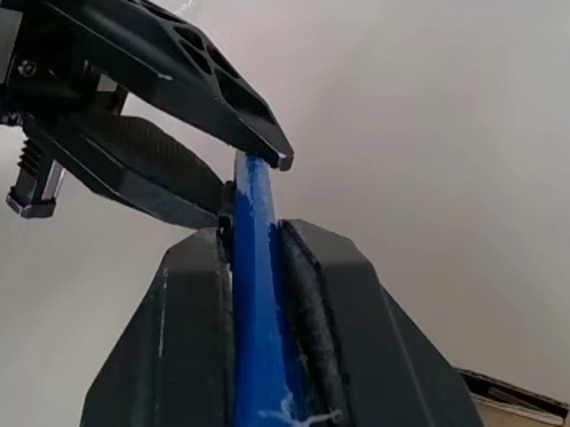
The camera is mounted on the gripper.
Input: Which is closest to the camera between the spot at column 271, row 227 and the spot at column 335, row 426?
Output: the spot at column 335, row 426
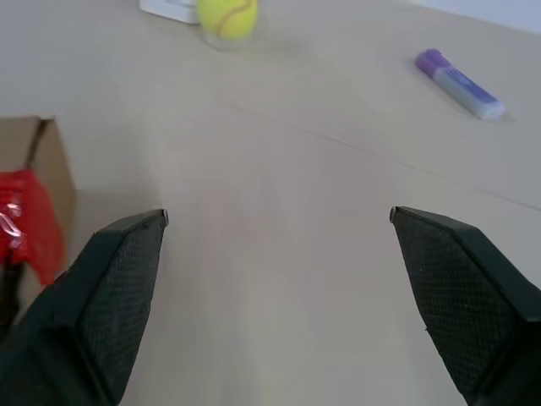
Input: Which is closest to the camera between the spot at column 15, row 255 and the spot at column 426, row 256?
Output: the spot at column 426, row 256
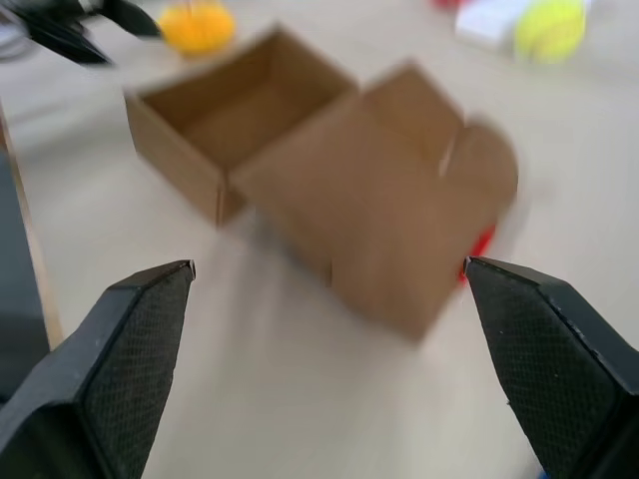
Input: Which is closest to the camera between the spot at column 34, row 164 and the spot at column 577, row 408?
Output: the spot at column 577, row 408
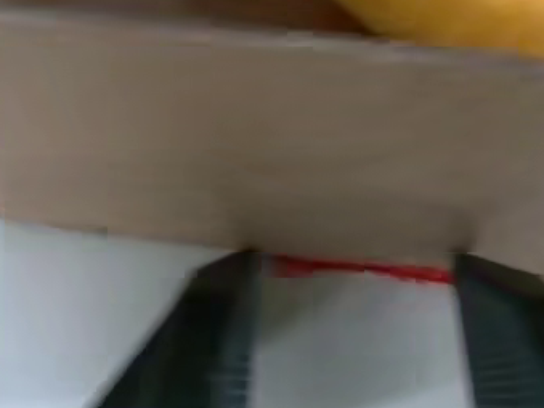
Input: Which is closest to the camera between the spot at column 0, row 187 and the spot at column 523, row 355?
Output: the spot at column 523, row 355
